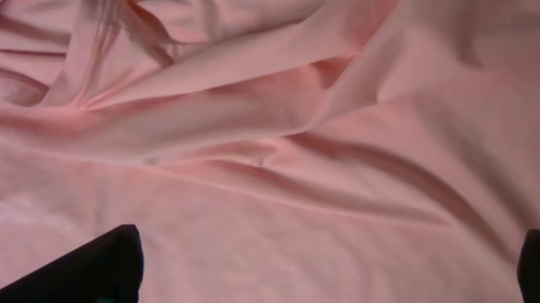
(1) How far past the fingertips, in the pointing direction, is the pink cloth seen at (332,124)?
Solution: About 5.8 inches.
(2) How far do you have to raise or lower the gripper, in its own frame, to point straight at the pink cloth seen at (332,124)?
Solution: Down 1.5 inches.
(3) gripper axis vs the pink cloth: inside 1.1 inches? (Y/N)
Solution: N.
